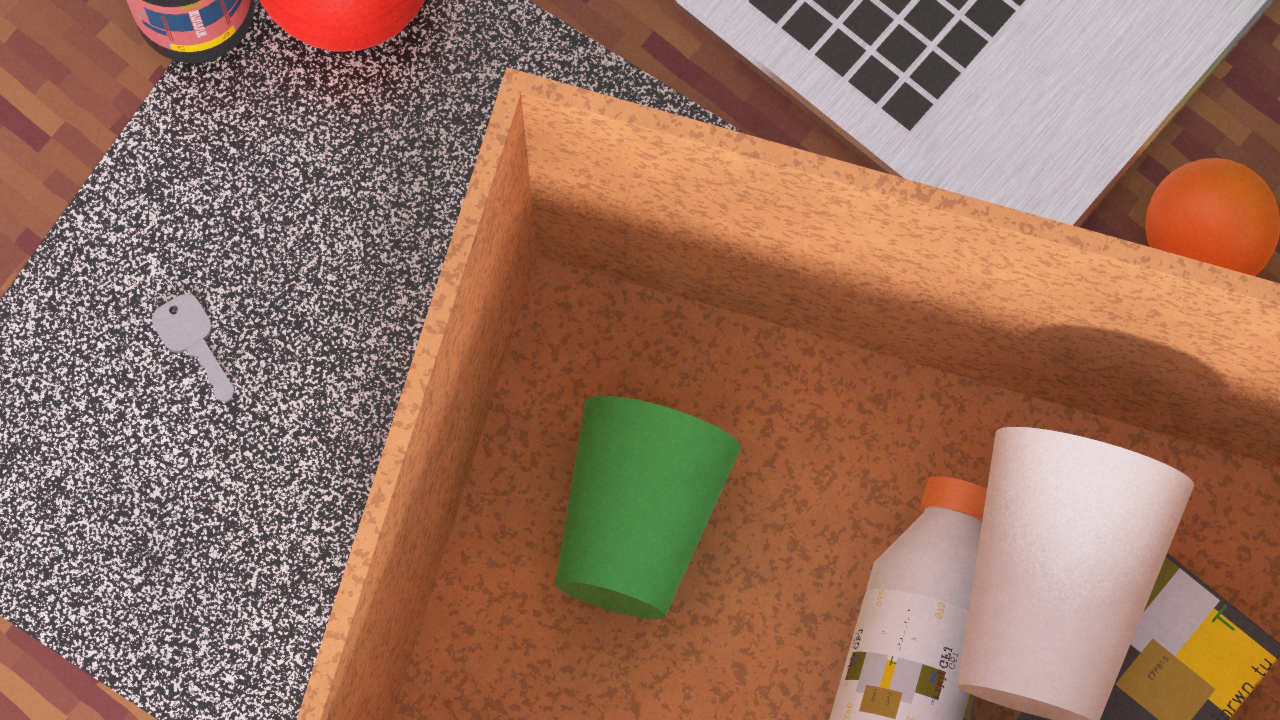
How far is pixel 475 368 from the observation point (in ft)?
4.537

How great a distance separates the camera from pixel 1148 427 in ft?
4.816

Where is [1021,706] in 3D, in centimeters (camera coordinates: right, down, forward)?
(15.0, 13.6, 134.9)

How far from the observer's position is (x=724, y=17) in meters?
1.510

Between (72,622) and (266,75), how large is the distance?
0.838ft

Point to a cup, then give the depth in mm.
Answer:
[639, 503], 1399 mm

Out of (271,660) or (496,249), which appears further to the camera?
(271,660)

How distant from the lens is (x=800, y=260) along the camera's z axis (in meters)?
1.382

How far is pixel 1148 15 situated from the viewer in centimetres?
151.0

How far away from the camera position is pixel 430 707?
1.441m

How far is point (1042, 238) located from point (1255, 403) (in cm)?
16.9

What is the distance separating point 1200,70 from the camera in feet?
4.932

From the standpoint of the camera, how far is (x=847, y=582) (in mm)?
1454

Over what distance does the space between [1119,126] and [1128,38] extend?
4.1cm

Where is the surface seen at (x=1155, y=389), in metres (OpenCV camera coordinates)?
(0.211, 0.012, 1.410)

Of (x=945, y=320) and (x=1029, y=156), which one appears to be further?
(x=1029, y=156)

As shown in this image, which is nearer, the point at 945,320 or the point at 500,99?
the point at 500,99

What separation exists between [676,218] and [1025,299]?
144 millimetres

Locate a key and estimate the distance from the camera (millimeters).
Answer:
(191, 338), 1481 millimeters
